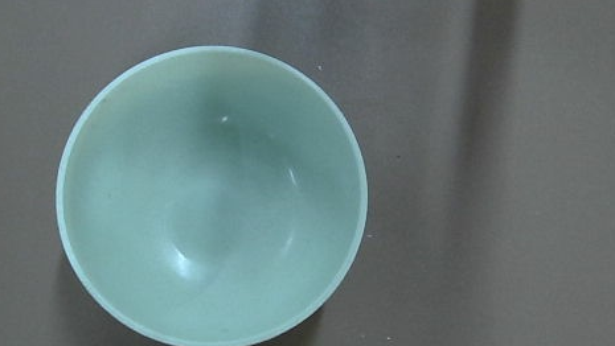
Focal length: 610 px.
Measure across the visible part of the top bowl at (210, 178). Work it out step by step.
Actual size ≈ 13.4 cm
Opposite edges: (57, 198), (365, 198)
Size in the image = 365 − 57 = 308 px
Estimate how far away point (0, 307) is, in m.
0.309
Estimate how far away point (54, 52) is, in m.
0.337
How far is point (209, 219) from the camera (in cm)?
31.5
